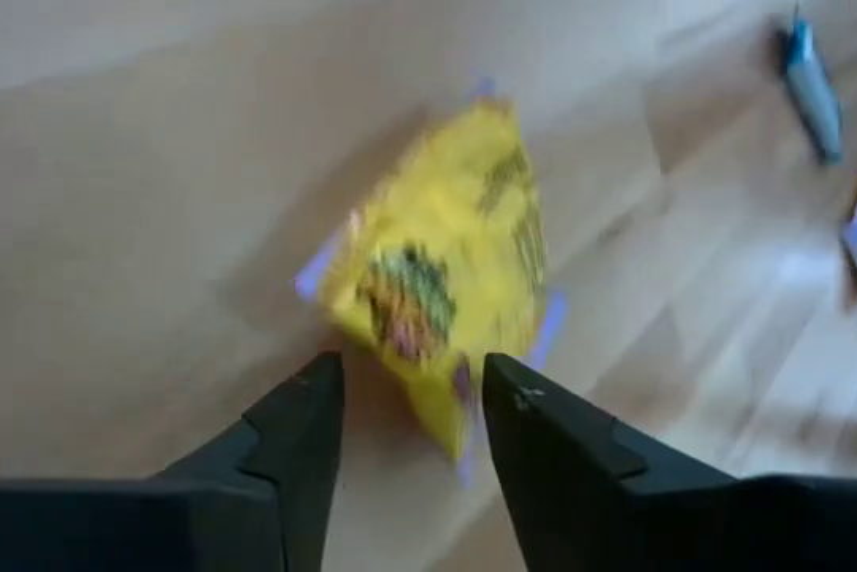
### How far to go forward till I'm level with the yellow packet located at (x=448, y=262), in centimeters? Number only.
0.7

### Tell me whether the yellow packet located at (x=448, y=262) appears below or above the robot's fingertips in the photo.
Above.

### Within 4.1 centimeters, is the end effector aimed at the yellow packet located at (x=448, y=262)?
Yep.

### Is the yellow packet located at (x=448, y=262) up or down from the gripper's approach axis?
up

